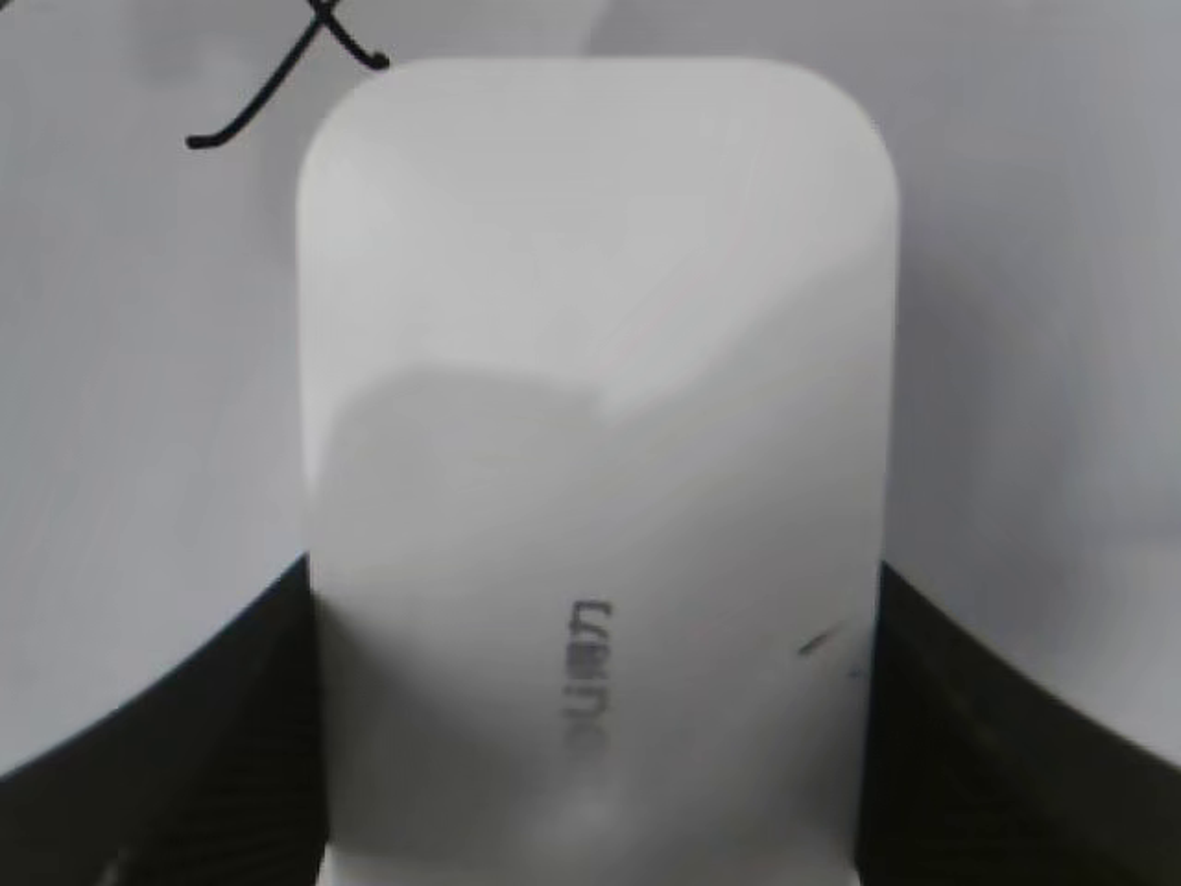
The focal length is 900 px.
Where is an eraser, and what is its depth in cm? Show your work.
Location: (591, 425)
Opposite edges: (305, 472), (886, 472)
Apparent size = 886 - 305 = 581 px
Actual size ≈ 6.1 cm
Depth = focal length * actual size / apparent size = 900 * 6.1 / 581 = 9.4 cm
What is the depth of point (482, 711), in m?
0.097
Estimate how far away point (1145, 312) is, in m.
0.158
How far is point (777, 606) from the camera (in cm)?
9.5
